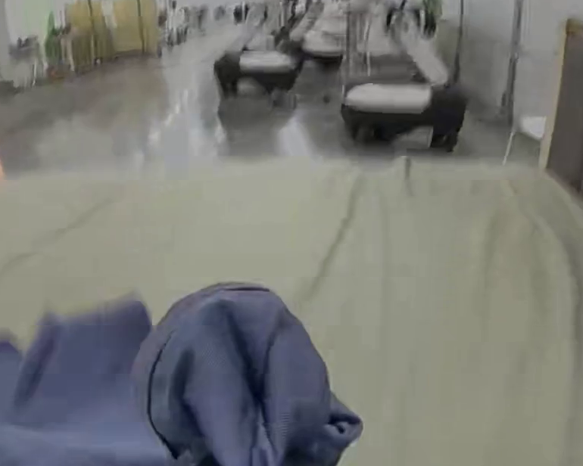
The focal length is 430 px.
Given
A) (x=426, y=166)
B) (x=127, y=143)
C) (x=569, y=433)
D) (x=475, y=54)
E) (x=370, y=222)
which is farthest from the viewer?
(x=475, y=54)

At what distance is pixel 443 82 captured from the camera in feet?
7.489

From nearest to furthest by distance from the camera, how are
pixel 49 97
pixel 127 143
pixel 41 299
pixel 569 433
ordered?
pixel 569 433, pixel 41 299, pixel 127 143, pixel 49 97

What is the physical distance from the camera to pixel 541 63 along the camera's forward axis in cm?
242.1

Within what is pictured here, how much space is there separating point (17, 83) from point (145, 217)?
6.901m

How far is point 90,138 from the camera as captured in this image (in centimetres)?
303.9

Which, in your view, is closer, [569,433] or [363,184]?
[569,433]

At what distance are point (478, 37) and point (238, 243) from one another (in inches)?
137.03

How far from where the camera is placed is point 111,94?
4.558m

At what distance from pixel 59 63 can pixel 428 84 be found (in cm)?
660.7

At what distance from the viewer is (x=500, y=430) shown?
0.341 meters

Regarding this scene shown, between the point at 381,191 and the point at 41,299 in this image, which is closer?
the point at 41,299

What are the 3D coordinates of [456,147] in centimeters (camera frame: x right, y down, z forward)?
(97.7, -51.9, 241.2)

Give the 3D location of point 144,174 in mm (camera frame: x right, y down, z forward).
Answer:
(-322, -135, 913)

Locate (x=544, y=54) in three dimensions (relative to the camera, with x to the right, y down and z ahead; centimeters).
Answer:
(164.8, -118.8, 236.7)

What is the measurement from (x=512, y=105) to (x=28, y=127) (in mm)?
4251

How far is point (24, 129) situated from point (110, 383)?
417.6 cm

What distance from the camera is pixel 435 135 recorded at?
2290mm

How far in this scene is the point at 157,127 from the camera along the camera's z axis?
10.178ft

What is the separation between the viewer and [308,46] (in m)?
4.377

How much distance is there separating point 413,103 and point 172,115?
2019mm

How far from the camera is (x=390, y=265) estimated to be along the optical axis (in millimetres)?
580
